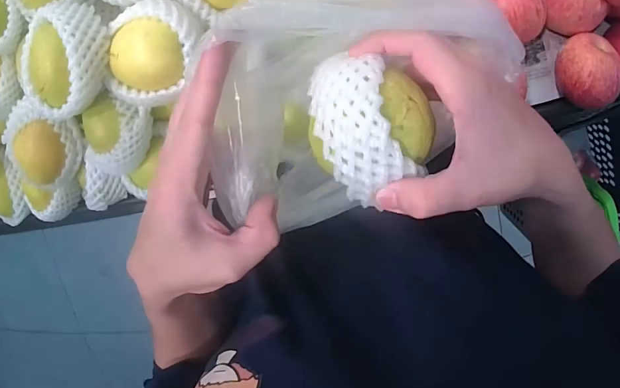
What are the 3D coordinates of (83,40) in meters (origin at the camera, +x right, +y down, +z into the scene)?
(-0.181, -0.107, 0.268)

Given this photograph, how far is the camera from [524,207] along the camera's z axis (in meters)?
0.276

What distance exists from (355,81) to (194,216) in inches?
4.35

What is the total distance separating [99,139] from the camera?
0.335 meters

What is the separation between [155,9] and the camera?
10.88 inches

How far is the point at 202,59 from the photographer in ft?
0.604

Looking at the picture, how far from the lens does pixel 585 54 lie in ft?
1.045

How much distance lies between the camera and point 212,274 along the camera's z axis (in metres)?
0.225

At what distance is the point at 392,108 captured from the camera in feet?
0.682

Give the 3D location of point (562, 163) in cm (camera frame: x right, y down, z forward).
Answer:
(15.5, -1.4, 22.0)

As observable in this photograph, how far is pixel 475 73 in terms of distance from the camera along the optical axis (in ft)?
0.670

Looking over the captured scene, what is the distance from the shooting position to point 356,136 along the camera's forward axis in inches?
8.10

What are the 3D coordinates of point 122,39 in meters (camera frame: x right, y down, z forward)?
(-0.153, -0.112, 0.284)
